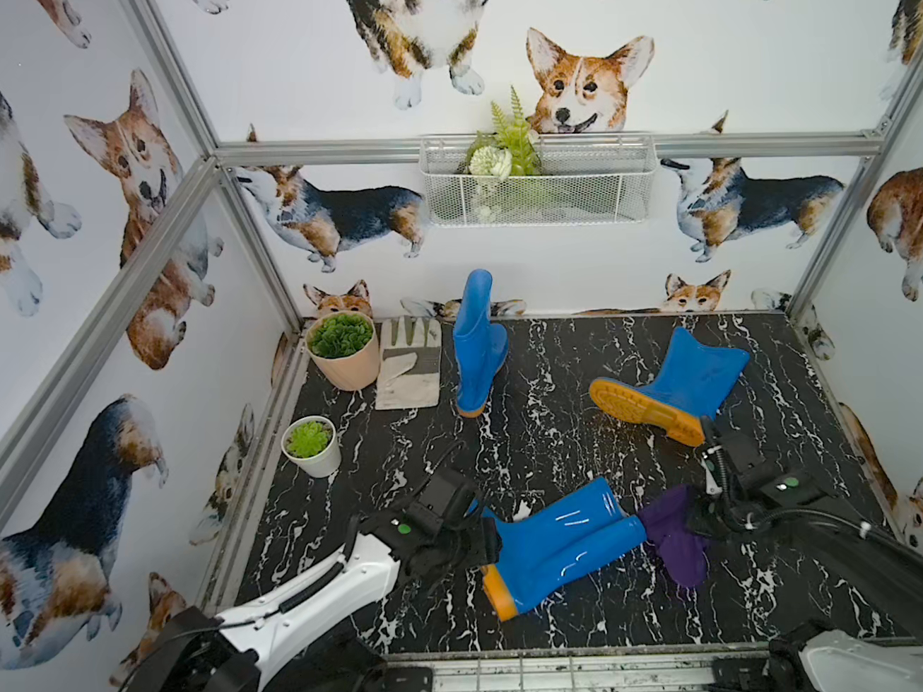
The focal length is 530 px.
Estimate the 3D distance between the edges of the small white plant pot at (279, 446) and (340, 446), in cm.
10.3
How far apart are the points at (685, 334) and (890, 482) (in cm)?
47.9
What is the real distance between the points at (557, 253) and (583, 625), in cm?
71.8
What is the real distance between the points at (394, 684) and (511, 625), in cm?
18.6
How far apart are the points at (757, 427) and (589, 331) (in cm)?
41.0
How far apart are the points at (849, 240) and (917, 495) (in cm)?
51.0
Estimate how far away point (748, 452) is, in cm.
67.6
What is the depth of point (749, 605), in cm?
83.5
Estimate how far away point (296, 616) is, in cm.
47.6
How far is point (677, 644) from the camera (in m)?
0.802
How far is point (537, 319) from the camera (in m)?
1.248
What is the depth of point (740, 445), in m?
0.678
